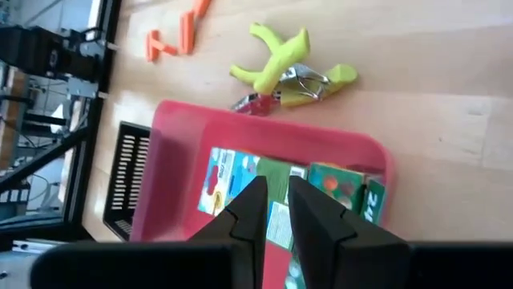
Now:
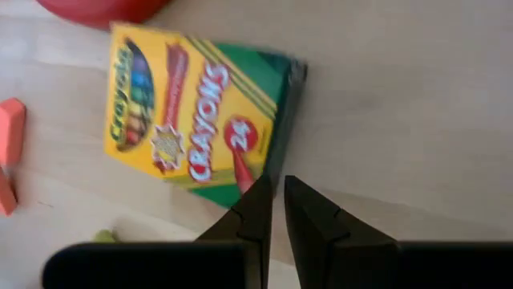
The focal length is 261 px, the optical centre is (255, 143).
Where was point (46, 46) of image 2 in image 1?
out of view
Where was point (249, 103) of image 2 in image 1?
out of view
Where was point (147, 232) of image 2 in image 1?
[286, 17]
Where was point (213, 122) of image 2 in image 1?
out of view
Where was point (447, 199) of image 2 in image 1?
out of view
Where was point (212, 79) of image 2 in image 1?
out of view
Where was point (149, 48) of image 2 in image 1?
out of view
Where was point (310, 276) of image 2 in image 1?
on the gripper
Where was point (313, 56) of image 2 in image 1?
out of view
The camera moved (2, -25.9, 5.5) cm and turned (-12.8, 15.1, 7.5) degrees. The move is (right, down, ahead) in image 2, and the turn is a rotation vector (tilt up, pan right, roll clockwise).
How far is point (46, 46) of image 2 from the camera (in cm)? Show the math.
Same point in image 1: out of view, so can't triangulate
Depth by eye ~ 20.1 cm
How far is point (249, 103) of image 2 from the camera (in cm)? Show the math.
Same point in image 1: out of view, so can't triangulate
Depth by eye ~ 10.6 cm
